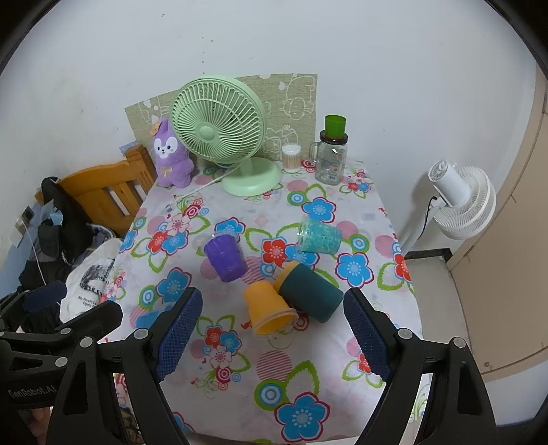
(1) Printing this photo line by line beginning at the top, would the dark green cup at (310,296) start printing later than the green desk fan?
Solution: yes
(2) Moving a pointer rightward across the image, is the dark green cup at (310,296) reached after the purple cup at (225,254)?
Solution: yes
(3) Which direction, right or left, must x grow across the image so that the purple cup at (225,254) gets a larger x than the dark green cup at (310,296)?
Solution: left
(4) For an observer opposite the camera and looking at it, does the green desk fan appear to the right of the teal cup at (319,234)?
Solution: yes
